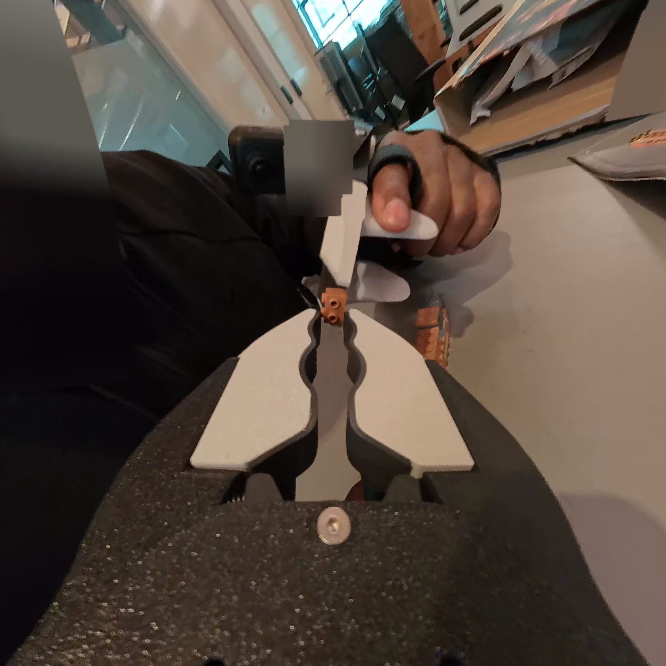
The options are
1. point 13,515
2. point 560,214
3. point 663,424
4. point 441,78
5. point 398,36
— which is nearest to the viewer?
point 663,424

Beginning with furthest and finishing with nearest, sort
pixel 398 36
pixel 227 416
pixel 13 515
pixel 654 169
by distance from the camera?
1. pixel 398 36
2. pixel 654 169
3. pixel 13 515
4. pixel 227 416

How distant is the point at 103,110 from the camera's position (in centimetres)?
220.8

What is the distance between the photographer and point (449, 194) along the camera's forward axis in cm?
17.0

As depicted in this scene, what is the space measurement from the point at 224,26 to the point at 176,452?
11.911 feet

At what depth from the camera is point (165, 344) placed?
0.234 metres

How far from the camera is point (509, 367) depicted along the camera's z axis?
0.600 feet

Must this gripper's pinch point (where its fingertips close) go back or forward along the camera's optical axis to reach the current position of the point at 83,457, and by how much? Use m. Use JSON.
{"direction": "forward", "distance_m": 0.036}

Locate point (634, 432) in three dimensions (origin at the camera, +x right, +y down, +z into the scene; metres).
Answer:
(0.142, 0.046, 0.131)

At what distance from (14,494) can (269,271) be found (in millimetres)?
265

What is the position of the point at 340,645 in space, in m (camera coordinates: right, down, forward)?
(0.001, 0.042, 0.038)

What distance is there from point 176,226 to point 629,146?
15.84 inches

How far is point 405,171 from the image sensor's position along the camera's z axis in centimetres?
15.2

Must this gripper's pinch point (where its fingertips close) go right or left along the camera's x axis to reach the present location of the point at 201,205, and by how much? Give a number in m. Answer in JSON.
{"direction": "left", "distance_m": 0.142}

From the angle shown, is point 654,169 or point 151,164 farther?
point 151,164

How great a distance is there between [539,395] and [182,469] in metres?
0.185

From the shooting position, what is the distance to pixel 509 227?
26.2 cm

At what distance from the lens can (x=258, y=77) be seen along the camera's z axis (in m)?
2.618

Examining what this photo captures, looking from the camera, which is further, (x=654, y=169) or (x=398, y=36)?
(x=398, y=36)

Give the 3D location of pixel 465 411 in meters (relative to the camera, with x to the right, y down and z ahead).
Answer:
(0.037, 0.022, 0.077)

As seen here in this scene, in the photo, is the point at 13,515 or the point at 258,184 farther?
the point at 258,184

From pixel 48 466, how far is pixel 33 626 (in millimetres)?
83

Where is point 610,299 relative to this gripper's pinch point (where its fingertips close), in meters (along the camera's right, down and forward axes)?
(0.172, -0.011, 0.028)

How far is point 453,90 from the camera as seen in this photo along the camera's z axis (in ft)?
1.341

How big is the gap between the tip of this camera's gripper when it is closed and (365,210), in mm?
55

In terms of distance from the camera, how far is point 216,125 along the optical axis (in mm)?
2354

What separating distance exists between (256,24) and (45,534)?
3.794 meters
